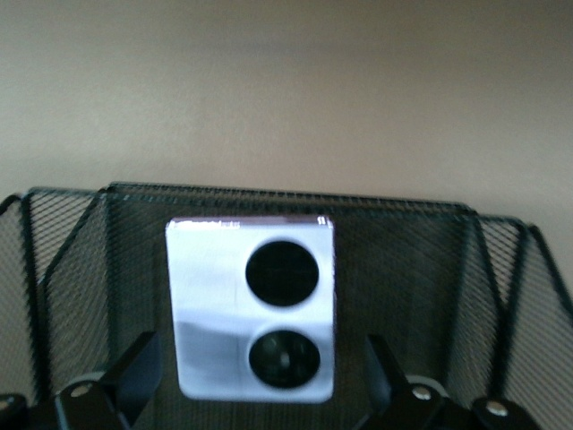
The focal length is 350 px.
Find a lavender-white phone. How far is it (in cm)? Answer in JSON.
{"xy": [253, 307], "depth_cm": 15.2}
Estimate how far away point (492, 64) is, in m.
0.21
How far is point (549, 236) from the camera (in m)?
0.23
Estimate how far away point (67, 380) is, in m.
0.21
